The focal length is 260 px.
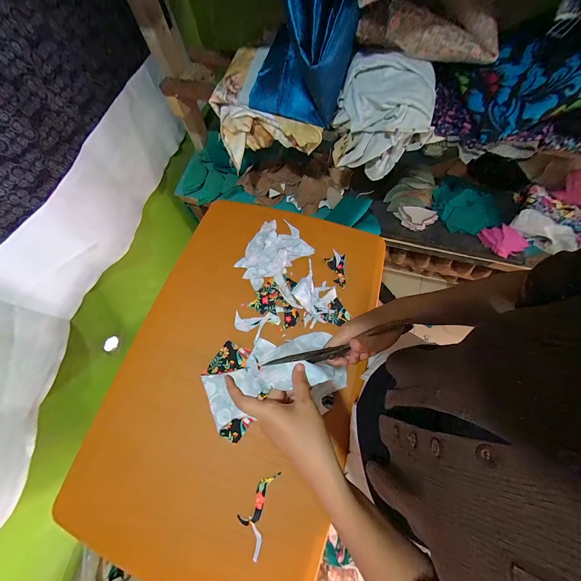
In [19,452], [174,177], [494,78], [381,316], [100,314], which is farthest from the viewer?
[174,177]

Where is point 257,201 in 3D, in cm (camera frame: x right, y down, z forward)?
(-10.2, -27.9, 80.9)

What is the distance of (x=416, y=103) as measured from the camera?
469mm

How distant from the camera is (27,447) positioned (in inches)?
21.99

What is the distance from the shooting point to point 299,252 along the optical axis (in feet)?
2.039

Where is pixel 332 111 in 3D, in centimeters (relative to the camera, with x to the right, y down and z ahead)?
(8.5, -36.4, 52.4)

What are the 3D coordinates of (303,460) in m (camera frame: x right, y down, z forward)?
(0.013, 0.166, 0.252)

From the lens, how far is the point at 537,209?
631 millimetres

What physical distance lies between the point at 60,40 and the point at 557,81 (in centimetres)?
88.6

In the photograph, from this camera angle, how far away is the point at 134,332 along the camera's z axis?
2.936 feet

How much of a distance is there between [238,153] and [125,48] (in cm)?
35.9

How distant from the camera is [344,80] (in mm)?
501

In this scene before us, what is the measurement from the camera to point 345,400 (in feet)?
1.607

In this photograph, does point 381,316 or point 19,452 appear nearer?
point 381,316

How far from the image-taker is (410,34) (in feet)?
1.462

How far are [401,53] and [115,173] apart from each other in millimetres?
699

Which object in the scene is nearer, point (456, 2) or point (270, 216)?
point (456, 2)

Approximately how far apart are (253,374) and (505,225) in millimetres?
755

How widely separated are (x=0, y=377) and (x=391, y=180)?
1030 mm

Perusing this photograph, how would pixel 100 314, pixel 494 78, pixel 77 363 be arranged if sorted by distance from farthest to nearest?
pixel 100 314 > pixel 77 363 > pixel 494 78

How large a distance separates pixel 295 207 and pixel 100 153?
1.668ft

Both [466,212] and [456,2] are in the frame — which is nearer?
[456,2]

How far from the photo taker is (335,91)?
0.505m
